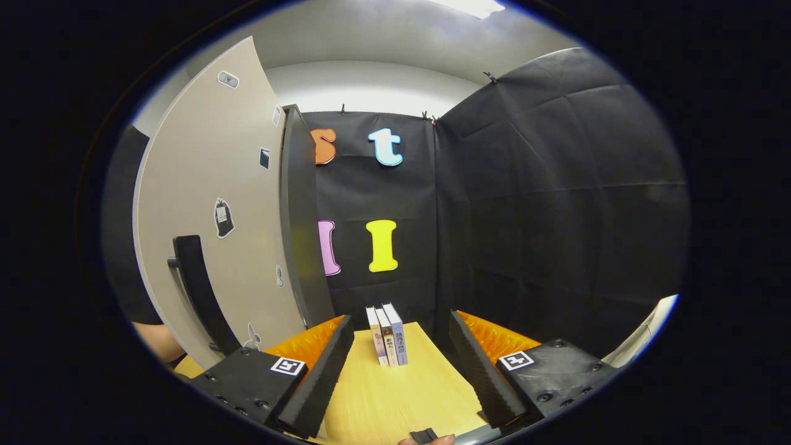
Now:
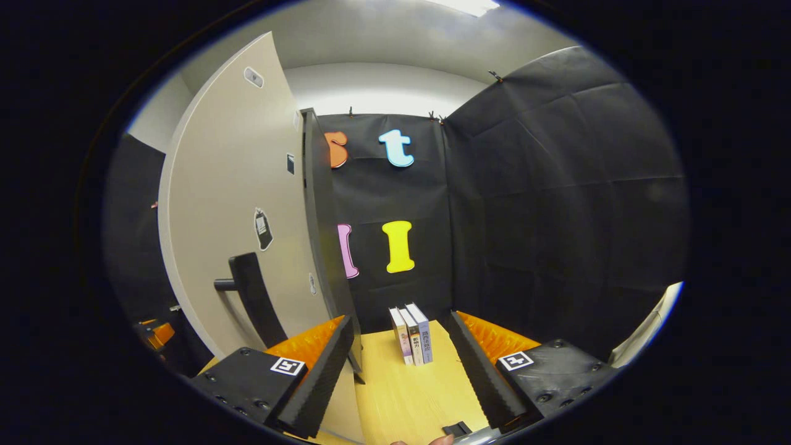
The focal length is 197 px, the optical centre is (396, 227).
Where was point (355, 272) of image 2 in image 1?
[336, 269]
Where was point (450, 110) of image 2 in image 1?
[444, 111]
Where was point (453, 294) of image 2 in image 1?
[436, 296]
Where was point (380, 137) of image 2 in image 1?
[370, 135]
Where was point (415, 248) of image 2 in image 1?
[399, 248]
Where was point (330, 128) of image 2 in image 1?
[320, 125]
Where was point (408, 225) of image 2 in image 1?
[393, 224]
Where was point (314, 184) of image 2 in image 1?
[289, 179]
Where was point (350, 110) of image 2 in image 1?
[342, 107]
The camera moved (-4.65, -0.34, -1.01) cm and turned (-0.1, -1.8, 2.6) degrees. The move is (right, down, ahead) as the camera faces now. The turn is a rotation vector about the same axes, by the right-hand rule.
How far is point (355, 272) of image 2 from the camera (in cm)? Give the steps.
In image 1: (336, 269)
Lens distortion: too large to triangulate
Depth ≈ 92.6 cm
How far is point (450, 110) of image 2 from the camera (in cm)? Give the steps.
In image 1: (444, 111)
Lens distortion: too large to triangulate
Depth ≈ 113.2 cm
